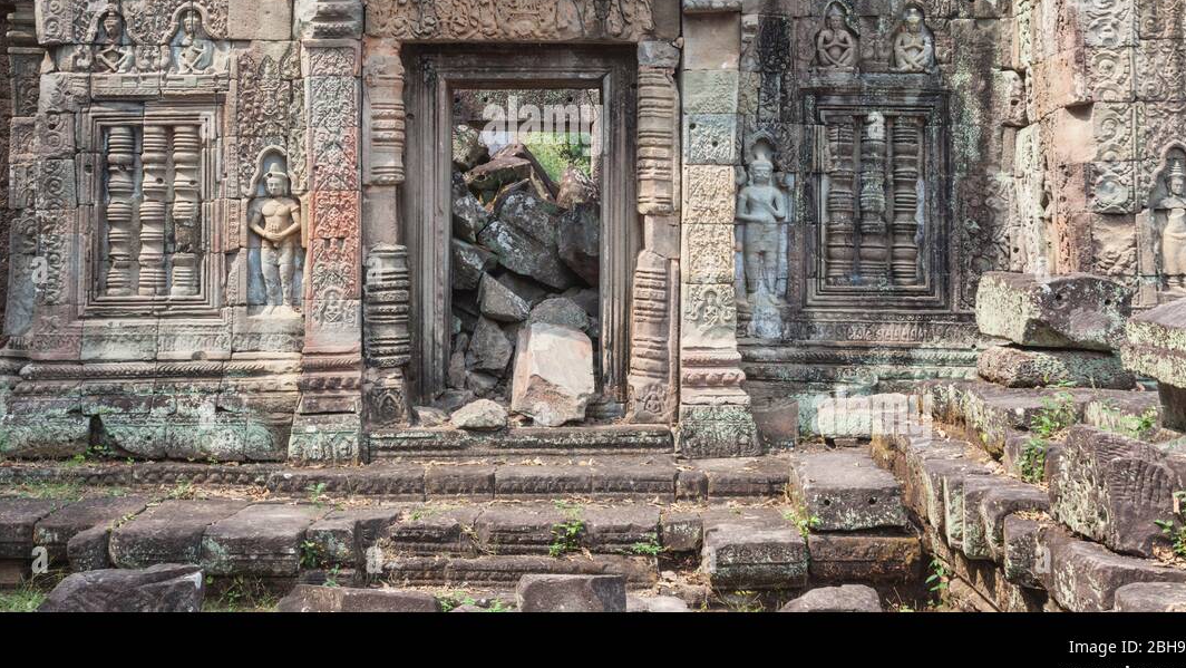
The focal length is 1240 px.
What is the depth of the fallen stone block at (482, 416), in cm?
712.5
